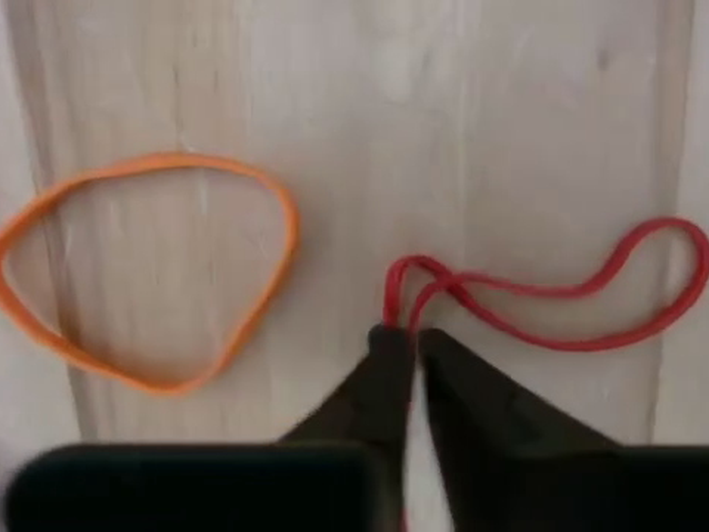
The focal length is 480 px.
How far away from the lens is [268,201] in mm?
93

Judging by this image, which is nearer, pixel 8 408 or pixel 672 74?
pixel 672 74

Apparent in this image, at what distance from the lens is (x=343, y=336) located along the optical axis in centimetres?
9.9

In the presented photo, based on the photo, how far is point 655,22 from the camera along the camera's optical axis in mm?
83

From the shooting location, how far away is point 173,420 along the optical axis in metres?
0.105

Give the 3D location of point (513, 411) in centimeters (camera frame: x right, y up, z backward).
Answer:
(2.2, -2.0, -6.5)

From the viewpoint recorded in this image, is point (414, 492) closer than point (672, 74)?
No

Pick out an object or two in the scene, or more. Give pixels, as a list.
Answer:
- orange rubber band (141, 274)
- thin red rubber band (562, 297)

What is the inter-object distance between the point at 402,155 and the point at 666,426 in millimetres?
82

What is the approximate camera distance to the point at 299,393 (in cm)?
10.2

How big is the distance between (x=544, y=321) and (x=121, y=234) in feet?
0.284

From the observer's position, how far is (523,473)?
0.166 ft

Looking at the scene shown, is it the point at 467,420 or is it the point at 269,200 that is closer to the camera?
the point at 467,420

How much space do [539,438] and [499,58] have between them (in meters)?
0.065

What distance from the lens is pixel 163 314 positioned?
100mm

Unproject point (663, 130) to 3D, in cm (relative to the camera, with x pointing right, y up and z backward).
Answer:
(5.8, 2.5, -8.7)

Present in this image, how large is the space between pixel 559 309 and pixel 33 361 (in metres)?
0.111

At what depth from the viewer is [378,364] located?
3.29 inches
